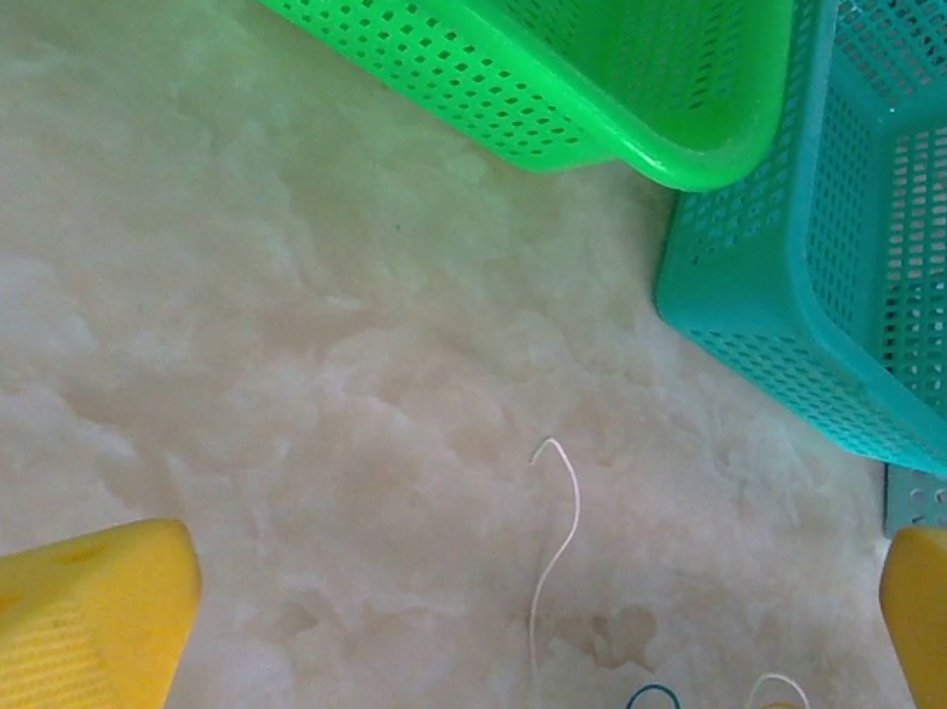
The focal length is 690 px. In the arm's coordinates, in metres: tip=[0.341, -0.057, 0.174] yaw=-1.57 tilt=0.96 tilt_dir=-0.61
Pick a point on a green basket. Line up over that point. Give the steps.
Green basket: pixel (582, 23)
Where the gripper would land: (213, 525)
Offset right in the picture ≈ 0.141 m
Offset up in the picture ≈ 0.245 m
Picture right, in the arm's axes = (cos(yaw), sin(yaw)) = (cos(-1.57), sin(-1.57)) = (0.001, -1.000)
Picture up, in the arm's axes = (-sin(yaw), cos(yaw)) = (1.000, 0.001)
Move = offset right × picture right + offset up × picture up = 0.141 × (0.001, -1.000) + 0.245 × (1.000, 0.001) = (0.245, -0.141) m
New position = tip + move = (0.341, -0.057) + (0.245, -0.141) = (0.586, -0.198) m
Distance to move = √(0.245² + (-0.141)²) = 0.283 m
Lined up already (within 0.02 m)? 0.283 ≥ 0.02, so no
